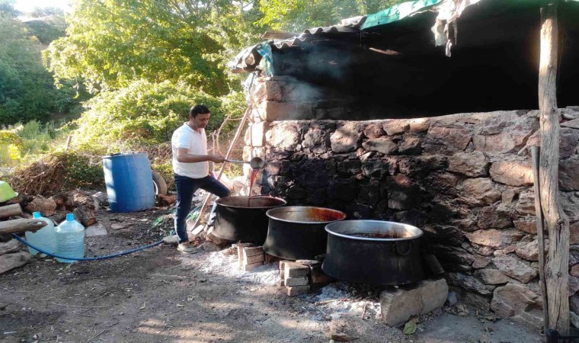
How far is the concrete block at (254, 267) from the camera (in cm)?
397.7
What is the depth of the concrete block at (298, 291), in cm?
336.7
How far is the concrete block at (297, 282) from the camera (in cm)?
336.3
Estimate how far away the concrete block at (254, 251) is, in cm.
397.5
